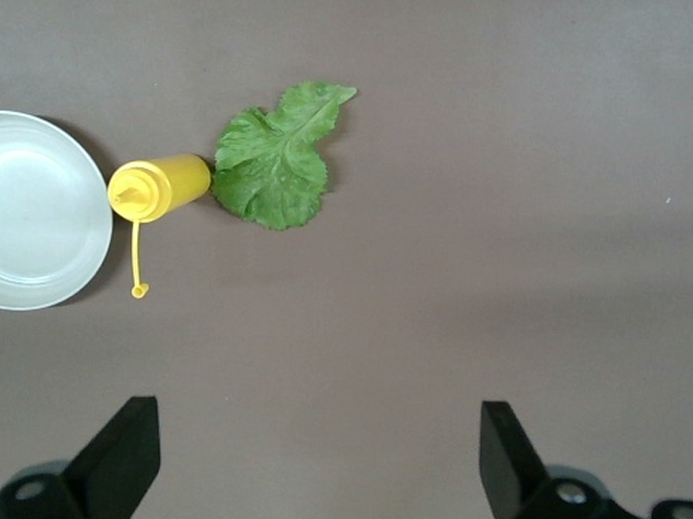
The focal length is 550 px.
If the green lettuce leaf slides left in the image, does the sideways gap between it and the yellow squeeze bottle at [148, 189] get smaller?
yes
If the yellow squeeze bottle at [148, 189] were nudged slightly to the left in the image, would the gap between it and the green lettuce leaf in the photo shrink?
no
